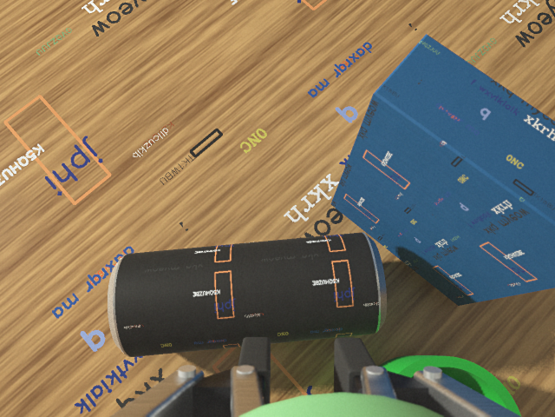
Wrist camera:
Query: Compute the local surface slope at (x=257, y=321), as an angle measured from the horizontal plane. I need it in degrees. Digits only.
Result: 36
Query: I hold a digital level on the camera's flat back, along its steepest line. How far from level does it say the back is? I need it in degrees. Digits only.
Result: 16
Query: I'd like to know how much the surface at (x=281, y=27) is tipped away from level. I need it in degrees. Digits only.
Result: 0
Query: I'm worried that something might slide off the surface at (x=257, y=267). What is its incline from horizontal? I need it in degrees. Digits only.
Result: 21
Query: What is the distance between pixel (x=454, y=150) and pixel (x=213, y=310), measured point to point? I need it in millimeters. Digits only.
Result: 129
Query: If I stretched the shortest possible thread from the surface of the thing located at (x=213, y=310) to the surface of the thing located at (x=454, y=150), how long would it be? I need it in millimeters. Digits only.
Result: 10
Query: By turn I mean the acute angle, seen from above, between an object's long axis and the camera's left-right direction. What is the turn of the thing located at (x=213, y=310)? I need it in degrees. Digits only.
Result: 5
